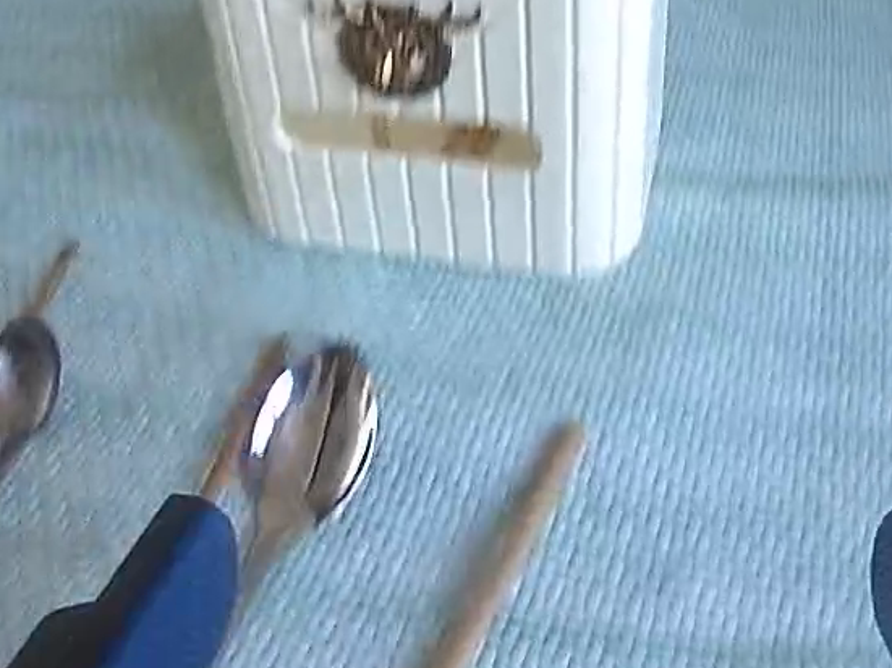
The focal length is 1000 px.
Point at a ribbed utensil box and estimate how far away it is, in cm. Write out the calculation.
Location: (462, 102)
Edge pixels: (213, 37), (662, 64)
Size in pixels = √((662 - 213)² + (64 - 37)²) = 450 px
Actual size ≈ 15.4 cm
Depth = focal length · actual size / size in pixels = 1000 · 15.4 / 450 = 34.2 cm
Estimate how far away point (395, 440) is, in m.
0.310
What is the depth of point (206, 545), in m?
0.103
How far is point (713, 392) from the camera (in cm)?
32.6
